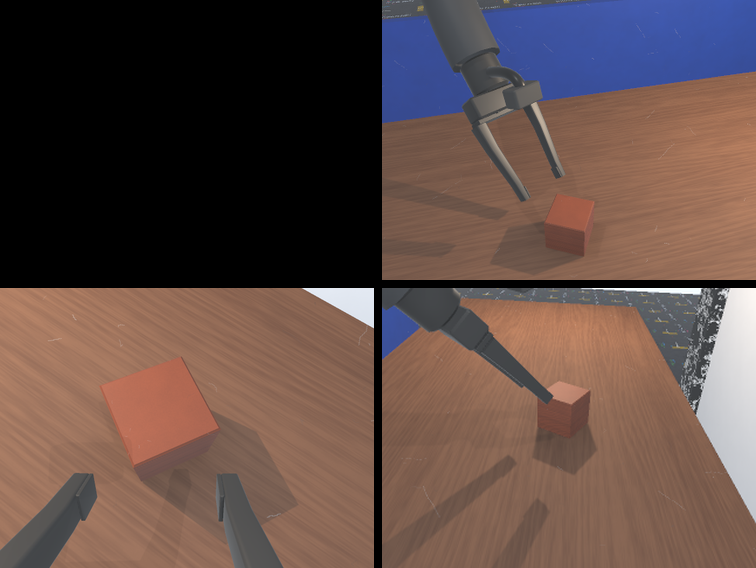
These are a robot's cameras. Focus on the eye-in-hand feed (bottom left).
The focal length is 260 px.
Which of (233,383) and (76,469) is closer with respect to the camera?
(76,469)

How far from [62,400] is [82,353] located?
46 millimetres

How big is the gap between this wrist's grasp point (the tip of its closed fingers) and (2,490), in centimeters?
13.0

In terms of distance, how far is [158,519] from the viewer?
0.190m

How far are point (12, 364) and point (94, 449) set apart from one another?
4.11 inches

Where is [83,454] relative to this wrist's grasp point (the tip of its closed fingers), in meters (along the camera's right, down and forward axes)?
(-0.063, -0.008, 0.071)

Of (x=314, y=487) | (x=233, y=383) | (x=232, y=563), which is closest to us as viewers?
(x=232, y=563)

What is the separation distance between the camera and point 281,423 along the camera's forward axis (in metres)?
0.223

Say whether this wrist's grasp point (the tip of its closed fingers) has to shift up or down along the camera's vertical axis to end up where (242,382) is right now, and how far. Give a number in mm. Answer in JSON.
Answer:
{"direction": "up", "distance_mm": 68}

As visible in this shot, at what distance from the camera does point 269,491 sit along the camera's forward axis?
203 mm

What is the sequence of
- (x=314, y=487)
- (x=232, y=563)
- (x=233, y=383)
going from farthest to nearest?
(x=233, y=383)
(x=314, y=487)
(x=232, y=563)

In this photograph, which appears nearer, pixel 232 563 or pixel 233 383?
pixel 232 563

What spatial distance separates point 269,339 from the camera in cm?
25.1

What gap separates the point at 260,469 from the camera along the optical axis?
0.208m

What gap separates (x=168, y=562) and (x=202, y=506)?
0.044 metres

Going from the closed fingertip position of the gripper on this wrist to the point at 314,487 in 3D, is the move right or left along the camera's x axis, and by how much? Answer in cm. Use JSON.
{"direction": "right", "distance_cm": 11.5}

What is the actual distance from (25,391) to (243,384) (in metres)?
0.181

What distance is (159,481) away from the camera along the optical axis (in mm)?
198

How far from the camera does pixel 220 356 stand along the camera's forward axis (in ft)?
0.787

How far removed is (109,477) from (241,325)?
0.183 metres

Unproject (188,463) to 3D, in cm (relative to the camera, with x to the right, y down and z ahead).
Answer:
(0.1, 2.8, 20.5)

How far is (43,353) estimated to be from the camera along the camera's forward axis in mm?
226

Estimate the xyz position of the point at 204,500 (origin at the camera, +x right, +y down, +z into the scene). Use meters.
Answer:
(0.013, 0.054, 0.197)

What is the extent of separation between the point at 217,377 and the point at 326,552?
0.520ft

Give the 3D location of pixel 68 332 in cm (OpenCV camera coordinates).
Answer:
(-10.5, -8.5, 23.6)

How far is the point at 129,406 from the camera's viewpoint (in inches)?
6.18
